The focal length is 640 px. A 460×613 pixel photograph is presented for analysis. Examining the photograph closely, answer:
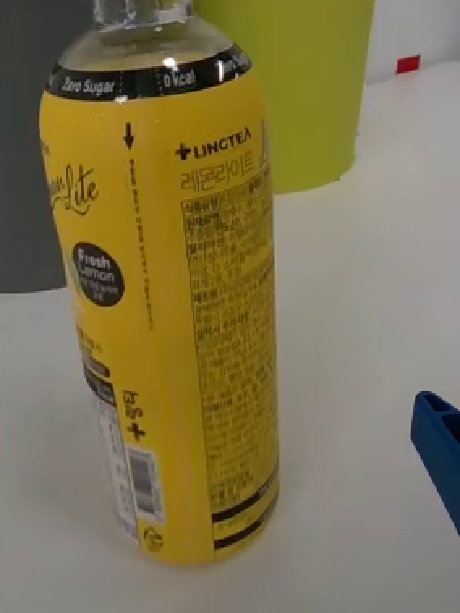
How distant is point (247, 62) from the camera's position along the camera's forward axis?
157 mm

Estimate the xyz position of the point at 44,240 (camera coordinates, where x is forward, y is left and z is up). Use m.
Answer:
(0.364, 0.109, 0.039)

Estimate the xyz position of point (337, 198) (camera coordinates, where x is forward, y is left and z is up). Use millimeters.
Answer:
(475, -80, 81)

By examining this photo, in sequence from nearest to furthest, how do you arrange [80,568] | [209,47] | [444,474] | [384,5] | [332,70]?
[444,474] → [209,47] → [80,568] → [332,70] → [384,5]

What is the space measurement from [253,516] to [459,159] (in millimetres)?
396

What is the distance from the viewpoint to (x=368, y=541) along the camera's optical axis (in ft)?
0.761

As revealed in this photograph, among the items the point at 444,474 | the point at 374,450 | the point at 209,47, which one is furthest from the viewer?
the point at 374,450

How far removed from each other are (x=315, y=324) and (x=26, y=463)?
159 mm

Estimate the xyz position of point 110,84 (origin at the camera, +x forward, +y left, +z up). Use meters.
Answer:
(0.141, 0.027, 0.051)

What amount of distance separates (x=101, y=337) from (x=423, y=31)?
2.331ft

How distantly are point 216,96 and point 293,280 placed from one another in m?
0.240

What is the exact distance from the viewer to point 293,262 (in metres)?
0.396

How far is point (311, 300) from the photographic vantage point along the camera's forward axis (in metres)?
0.362

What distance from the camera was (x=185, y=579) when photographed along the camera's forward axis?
22.2cm

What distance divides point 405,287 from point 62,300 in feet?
0.651

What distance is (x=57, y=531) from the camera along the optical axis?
239mm

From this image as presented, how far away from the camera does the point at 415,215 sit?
0.439 m

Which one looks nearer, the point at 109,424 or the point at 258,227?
the point at 258,227

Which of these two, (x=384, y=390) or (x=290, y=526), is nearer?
(x=290, y=526)

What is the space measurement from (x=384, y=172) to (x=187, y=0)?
0.388m

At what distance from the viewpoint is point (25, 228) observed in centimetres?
35.8

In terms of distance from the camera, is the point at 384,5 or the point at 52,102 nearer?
the point at 52,102

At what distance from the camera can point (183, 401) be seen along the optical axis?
186mm
